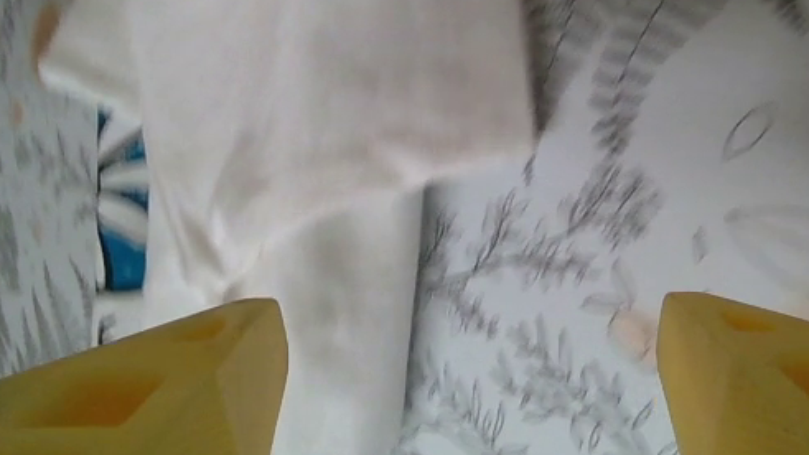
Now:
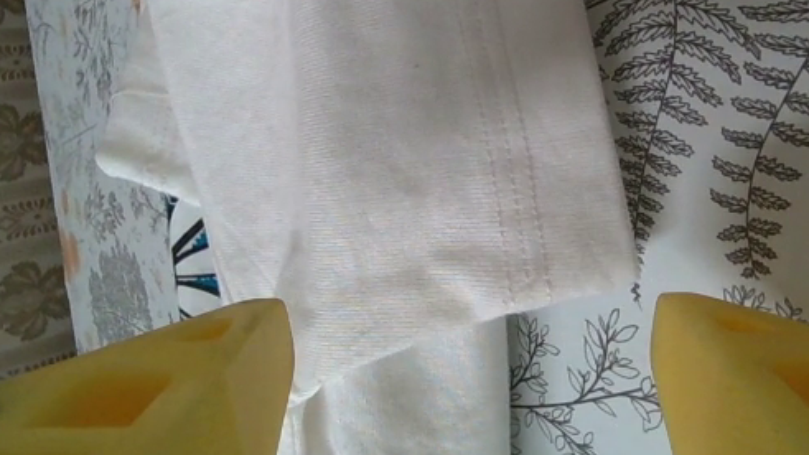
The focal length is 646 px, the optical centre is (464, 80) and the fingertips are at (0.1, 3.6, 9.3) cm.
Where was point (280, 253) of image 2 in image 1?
[224, 154]
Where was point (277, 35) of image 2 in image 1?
out of view
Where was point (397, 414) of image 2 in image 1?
[327, 268]
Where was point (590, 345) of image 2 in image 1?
[488, 222]
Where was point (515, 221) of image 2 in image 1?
[446, 110]
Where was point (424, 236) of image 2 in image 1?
[373, 121]
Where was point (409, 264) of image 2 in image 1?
[357, 142]
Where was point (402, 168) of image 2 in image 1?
[365, 63]
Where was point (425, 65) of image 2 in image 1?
out of view
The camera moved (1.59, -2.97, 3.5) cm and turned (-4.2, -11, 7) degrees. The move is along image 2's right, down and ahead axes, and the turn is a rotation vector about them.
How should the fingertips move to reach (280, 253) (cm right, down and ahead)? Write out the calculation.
In image 1: (224, 154)
Lens distortion: small
Without the rotation = (224, 154) rotated by (4.2, 11, -7) degrees = (365, 124)
Disparity in y = 124 - 253 = -129 px
Pixels from centre = 124 - 80 = 44 px
Depth = (focal length × move down - pixels from centre × move ahead) / disparity = (646 × (-2.97) - 44 × 3.5) / (-129) = (-1918.62 - 154) / (-129) = -2072.62 / (-129) = 16.1 cm
Right of the camera = (x - centre x) × depth / focal length = (280 - 464) × 16.1 / 646 = -4.6 cm
Down from the camera = (y - centre y) × depth / focal length = (253 - 80) × 16.1 / 646 = 4.3 cm
Offset = (right, down, depth) - fingertips = (-4.6, 4.3, 16.1) - (0.1, 3.6, 9.3) = (-4.7, 0.7, 6.8) cm
Would closing now pinch that exact spot? no
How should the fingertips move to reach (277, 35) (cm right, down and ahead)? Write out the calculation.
In image 1: out of view, so can't triangulate
Estimated depth ≈ 16.3 cm
Right of the camera = (x - centre x) × depth / focal length = (277 - 464) × 16.3 / 646 = -4.7 cm
Down from the camera = (y - centre y) × depth / focal length = (35 - 80) × 16.3 / 646 = -1.1 cm
Offset = (right, down, depth) - fingertips = (-4.7, -1.1, 16.3) - (0.1, 3.6, 9.3) = (-4.8, -4.7, 7.0) cm
Would closing now pinch that exact spot? no
